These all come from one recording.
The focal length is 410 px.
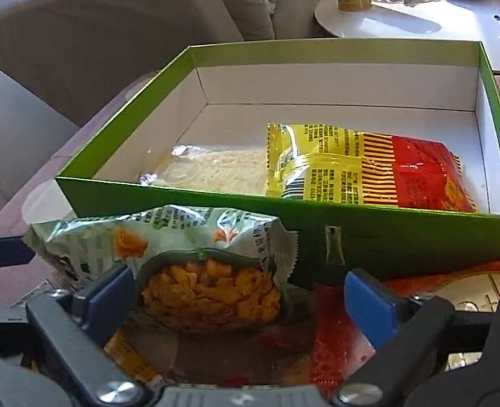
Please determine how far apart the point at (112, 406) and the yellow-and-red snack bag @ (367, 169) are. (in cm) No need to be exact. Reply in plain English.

The distance from the point at (112, 406) to the yellow-and-red snack bag @ (367, 169) is 21 centimeters.

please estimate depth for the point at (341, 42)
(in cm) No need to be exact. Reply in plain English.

The point at (341, 42) is at a depth of 33 centimeters.

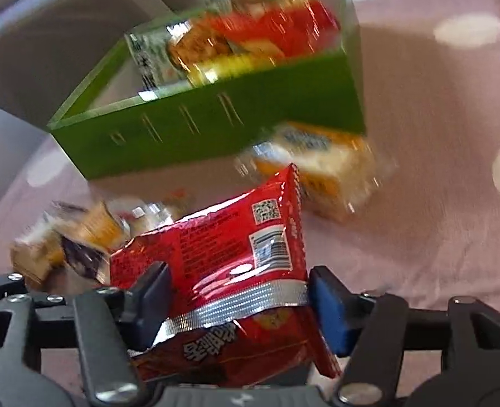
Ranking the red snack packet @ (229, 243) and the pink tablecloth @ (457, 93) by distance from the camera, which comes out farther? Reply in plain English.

Looking at the red snack packet @ (229, 243) and the pink tablecloth @ (457, 93), the one further back is the pink tablecloth.

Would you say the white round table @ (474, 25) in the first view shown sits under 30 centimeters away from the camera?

no

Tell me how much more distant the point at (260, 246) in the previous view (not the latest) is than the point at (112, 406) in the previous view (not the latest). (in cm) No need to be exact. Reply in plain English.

Relative to the camera, the point at (260, 246) in the previous view (not the latest) is deeper than the point at (112, 406) in the previous view (not the latest) by 11 centimeters.

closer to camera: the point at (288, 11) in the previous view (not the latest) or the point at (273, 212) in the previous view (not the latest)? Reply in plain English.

Of the point at (288, 11) in the previous view (not the latest) and the point at (273, 212) in the previous view (not the latest), the lower depth value goes to the point at (273, 212) in the previous view (not the latest).

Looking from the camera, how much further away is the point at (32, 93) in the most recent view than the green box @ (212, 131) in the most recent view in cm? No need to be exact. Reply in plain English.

With the green box @ (212, 131) in the most recent view set to zero depth, the point at (32, 93) in the most recent view sits at 52 centimeters.

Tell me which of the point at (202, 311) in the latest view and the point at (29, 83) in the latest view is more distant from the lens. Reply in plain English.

Of the point at (202, 311) in the latest view and the point at (29, 83) in the latest view, the camera is farther from the point at (29, 83) in the latest view.

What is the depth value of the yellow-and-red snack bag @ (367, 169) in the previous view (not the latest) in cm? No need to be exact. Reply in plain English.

The yellow-and-red snack bag @ (367, 169) in the previous view (not the latest) lies at roughly 23 centimeters from the camera.

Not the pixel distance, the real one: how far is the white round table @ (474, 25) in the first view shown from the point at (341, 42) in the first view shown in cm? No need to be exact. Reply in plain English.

The estimated distance from the point at (341, 42) in the first view shown to the white round table @ (474, 25) in the first view shown is 57 centimeters.

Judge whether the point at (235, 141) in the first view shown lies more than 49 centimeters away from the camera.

no

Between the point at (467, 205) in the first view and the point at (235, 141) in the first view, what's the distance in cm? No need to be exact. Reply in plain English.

From the point at (467, 205) in the first view to the point at (235, 141) in the first view it is 21 centimeters.

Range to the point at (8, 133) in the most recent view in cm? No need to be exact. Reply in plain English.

From the lens, the point at (8, 133) in the most recent view is about 123 centimeters away.

